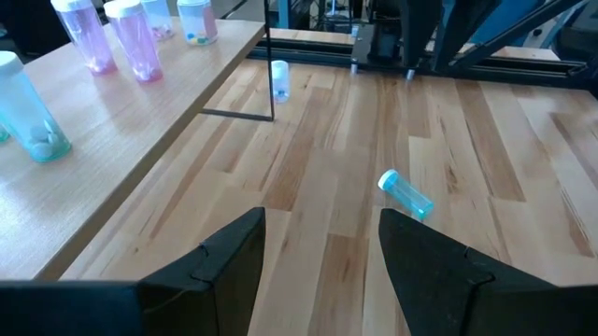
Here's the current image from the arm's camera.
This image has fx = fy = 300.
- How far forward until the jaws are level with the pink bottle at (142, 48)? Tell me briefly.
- About 17.2 centimetres.
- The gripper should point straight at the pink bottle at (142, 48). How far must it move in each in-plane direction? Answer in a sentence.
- Slide 14.2 centimetres to the left and 6.6 centimetres up.
